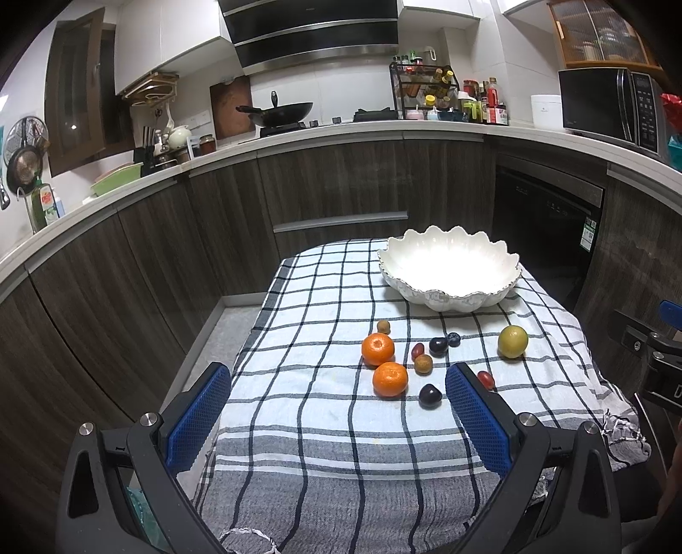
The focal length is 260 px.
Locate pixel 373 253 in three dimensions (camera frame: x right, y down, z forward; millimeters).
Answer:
(90, -93, 649)

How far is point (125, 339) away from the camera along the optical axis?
63.1 centimetres

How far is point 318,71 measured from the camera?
44.48 inches

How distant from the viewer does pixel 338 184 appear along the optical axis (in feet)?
3.305

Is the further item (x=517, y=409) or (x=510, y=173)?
(x=510, y=173)

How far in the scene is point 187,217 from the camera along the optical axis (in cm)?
102.7

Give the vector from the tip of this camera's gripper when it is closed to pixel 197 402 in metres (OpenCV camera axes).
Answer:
(-0.048, 0.004, -0.055)

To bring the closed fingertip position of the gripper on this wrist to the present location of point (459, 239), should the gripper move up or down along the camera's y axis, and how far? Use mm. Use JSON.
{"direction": "up", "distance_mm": 154}

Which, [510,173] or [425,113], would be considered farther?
[425,113]

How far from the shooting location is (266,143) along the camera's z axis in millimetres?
889

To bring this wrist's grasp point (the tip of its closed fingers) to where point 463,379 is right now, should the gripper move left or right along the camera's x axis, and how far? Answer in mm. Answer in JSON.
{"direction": "right", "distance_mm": 50}

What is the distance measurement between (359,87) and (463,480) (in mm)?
1697

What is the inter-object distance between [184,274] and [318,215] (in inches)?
25.42

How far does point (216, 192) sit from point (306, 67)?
3.087 feet

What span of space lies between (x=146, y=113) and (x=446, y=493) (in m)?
2.079

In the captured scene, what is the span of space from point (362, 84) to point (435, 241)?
1.240 m

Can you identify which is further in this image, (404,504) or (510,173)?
(510,173)

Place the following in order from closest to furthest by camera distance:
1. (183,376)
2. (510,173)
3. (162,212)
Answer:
(510,173), (162,212), (183,376)

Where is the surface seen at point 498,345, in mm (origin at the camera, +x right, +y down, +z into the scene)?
(234, 80, 325)

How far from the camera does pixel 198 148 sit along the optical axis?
4.238 ft

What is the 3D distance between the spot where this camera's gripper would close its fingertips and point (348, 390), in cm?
21.8

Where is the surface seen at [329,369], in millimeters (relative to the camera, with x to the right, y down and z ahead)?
(-12, 112, 359)

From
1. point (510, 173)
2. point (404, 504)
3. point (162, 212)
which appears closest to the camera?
point (404, 504)

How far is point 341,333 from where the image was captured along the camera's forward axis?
42.7 centimetres

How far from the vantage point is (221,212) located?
3.523ft

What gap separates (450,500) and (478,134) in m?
1.182

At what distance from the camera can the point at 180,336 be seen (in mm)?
946
